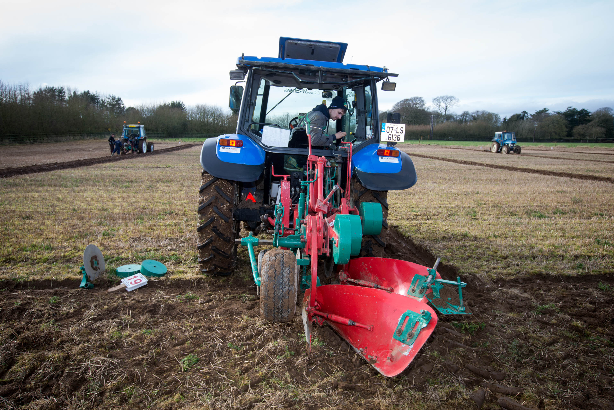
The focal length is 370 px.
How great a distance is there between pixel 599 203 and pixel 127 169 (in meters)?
13.9

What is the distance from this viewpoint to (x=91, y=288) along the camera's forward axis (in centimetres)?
332

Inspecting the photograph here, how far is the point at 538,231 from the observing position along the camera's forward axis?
5547 mm

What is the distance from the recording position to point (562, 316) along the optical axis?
9.94 feet

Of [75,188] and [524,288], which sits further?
[75,188]

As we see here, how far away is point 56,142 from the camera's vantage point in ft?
97.1

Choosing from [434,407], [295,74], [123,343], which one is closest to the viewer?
[434,407]

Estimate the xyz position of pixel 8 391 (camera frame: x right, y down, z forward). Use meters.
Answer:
(-1.61, 1.01, 1.98)

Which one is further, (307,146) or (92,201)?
(92,201)

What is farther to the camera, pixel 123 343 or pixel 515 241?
pixel 515 241

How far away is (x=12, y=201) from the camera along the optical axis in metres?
6.79

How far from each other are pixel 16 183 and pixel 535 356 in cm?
1104

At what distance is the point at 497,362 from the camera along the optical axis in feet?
7.90

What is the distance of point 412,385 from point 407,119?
44.7m

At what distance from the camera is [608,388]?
2168mm

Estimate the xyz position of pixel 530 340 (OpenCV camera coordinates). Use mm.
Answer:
(1627, 985, 2666)

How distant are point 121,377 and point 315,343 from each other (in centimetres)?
120

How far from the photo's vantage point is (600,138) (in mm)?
41750

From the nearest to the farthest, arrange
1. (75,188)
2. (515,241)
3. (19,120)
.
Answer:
(515,241) < (75,188) < (19,120)

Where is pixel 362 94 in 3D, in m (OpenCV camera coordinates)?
(0.62, -1.22, 4.04)

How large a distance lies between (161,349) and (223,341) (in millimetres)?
399

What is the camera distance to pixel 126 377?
7.00 feet

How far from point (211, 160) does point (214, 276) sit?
114cm
